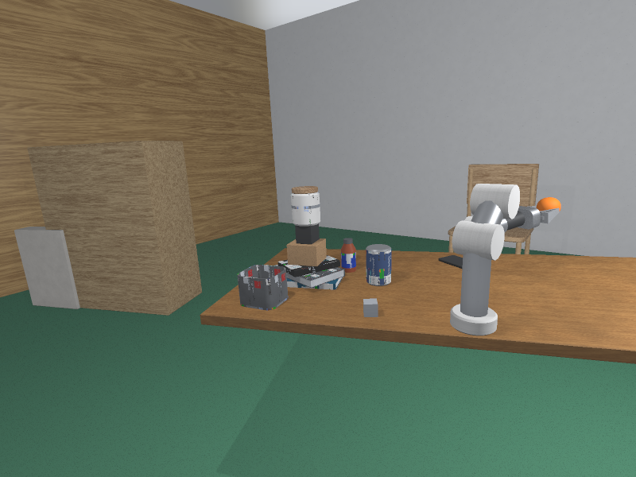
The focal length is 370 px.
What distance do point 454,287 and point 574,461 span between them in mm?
729

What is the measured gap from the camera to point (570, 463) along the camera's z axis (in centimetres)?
116.0

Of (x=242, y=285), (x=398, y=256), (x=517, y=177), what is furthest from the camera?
(x=517, y=177)

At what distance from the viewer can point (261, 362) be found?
1.794 meters

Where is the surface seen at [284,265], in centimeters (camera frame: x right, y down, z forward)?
(-10.2, 8.3, 110.7)

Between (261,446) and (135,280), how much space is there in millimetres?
1526

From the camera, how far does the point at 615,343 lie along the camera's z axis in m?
0.719

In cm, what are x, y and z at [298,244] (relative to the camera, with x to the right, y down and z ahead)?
(-5.8, 1.8, 108.9)

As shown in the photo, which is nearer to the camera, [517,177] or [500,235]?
[500,235]

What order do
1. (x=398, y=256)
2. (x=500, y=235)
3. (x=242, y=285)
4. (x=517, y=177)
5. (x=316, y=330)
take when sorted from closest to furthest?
1. (x=500, y=235)
2. (x=316, y=330)
3. (x=242, y=285)
4. (x=398, y=256)
5. (x=517, y=177)

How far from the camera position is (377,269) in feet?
3.457

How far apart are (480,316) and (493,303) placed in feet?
0.571

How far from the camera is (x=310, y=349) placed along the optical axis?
1.888 meters

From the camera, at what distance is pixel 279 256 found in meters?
1.416

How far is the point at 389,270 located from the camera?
3.492ft

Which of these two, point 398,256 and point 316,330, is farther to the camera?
point 398,256

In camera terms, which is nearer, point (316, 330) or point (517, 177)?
point (316, 330)

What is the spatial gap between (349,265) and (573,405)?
1.064 meters

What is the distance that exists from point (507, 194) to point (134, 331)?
2.142 metres

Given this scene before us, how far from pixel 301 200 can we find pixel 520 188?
6.260ft

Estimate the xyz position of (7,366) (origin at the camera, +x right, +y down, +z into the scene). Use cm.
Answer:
(-158.4, 65.1, 186.4)

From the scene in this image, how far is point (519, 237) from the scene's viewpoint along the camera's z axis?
82.27 inches

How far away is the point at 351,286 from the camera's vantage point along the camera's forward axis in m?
1.076
